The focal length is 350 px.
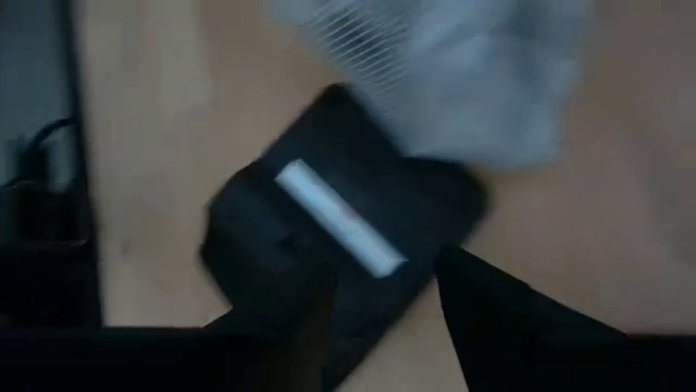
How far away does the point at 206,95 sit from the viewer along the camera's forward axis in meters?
0.25

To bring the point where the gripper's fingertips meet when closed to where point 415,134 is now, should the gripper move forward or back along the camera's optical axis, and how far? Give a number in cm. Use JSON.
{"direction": "forward", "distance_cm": 5.2}

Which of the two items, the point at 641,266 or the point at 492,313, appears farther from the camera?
the point at 641,266

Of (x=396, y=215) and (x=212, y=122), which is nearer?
(x=396, y=215)

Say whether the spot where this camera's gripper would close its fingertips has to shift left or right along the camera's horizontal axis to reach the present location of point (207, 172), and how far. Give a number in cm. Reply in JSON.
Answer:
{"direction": "left", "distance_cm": 10.8}

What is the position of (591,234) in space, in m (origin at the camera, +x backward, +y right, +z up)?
(-0.163, 0.112, -0.017)

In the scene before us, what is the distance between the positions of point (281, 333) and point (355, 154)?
0.422ft

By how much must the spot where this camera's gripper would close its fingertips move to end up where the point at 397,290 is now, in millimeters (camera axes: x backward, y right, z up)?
(-57, 11, -25)

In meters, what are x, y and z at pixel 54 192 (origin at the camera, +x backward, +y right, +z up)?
(-0.240, -0.205, 0.004)

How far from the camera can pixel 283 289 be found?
74mm

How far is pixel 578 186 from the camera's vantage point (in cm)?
16.8

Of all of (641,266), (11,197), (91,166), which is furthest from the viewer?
(91,166)

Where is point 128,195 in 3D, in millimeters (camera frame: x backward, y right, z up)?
(-257, -164, 2)

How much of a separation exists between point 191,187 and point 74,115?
0.14m

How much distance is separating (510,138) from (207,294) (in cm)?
19.5

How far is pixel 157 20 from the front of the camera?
276 mm

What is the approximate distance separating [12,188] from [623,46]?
0.36 meters

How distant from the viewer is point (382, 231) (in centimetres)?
16.9

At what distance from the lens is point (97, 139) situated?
27.6cm

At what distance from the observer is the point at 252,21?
9.69 inches

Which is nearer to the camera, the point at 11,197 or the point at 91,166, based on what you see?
the point at 11,197

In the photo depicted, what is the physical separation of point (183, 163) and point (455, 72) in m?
0.19

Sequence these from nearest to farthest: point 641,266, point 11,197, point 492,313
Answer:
1. point 492,313
2. point 641,266
3. point 11,197

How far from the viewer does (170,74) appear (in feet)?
0.86

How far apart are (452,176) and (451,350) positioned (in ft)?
0.28

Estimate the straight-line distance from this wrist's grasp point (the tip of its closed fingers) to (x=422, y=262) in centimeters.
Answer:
6.3

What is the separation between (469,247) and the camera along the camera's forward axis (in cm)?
18.0
